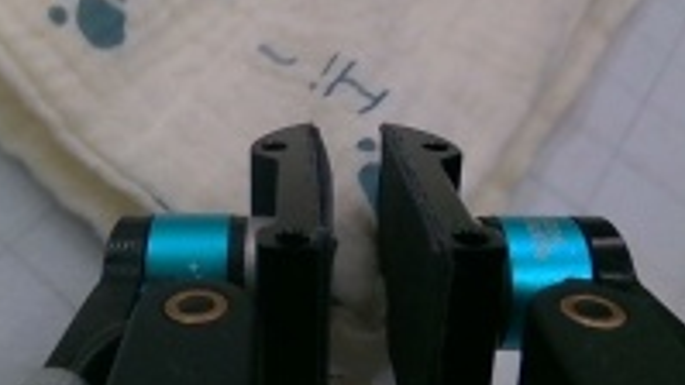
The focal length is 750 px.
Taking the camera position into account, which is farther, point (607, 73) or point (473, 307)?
point (607, 73)

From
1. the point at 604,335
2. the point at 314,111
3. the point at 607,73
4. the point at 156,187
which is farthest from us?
the point at 607,73

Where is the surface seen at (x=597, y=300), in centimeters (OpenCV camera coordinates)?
(2.3, 1.0, 7.2)

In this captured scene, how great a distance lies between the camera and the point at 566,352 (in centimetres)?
6.5

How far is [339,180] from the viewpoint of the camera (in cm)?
11.4

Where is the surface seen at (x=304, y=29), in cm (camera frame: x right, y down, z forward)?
(-0.8, -3.1, 14.2)

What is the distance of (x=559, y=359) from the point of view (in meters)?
0.064

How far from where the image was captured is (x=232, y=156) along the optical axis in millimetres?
112

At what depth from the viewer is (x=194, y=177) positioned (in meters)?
0.106

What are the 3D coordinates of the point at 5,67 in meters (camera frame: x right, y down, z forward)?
(-0.054, -0.020, 0.113)

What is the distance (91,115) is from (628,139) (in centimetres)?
12.1

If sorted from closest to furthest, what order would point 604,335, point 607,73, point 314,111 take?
point 604,335, point 314,111, point 607,73

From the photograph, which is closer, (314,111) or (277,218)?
(277,218)

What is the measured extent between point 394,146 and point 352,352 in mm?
28

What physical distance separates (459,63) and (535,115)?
0.023 metres

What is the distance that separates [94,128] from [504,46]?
0.311 ft

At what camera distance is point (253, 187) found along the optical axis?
98 mm

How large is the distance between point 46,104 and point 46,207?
0.064 feet

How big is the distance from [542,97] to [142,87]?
9.1 cm

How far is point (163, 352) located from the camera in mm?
62

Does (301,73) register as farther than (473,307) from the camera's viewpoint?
Yes

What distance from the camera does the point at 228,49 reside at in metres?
0.131

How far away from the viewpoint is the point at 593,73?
0.181 metres
